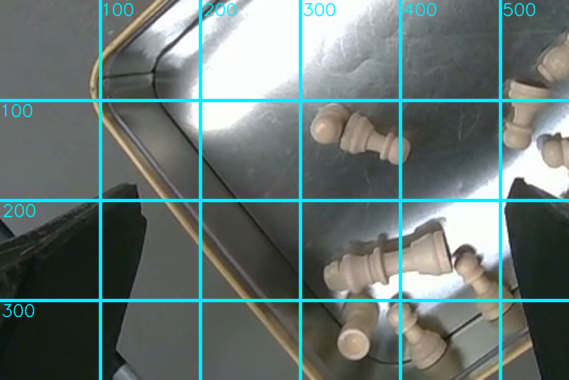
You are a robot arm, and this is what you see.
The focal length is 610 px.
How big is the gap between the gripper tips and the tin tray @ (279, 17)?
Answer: 13.6 centimetres in a straight line.
